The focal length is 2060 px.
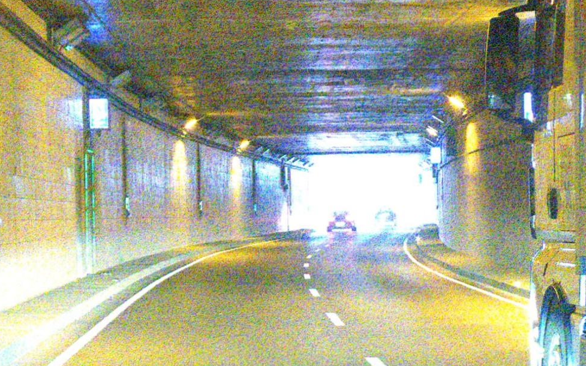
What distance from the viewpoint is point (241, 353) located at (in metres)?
21.0

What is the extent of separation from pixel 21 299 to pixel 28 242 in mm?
1172

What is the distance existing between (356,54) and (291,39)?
13.7ft

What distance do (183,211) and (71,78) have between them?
29.9 metres

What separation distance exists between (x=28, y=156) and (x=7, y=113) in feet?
7.90

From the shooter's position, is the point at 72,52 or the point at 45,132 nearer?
the point at 45,132

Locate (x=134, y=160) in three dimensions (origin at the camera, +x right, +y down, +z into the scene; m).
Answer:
(-3.64, -0.50, 47.26)

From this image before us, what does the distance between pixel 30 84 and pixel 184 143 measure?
35742mm

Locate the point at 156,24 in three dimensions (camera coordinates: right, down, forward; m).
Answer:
(-2.30, -2.65, 34.71)

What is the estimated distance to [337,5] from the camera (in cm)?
3184

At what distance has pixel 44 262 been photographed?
2878 centimetres

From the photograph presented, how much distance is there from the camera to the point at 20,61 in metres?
26.3

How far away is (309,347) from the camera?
72.8 feet

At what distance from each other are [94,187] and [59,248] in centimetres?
646

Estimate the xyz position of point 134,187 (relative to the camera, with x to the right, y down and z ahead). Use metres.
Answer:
(-3.63, 0.09, 47.13)

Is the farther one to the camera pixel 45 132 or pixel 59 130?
pixel 59 130

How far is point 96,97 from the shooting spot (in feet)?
126

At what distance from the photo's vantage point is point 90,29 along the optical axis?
109 ft

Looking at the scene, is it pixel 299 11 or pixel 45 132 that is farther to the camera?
pixel 299 11

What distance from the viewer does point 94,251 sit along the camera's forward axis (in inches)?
1459

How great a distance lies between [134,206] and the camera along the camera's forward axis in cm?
4686
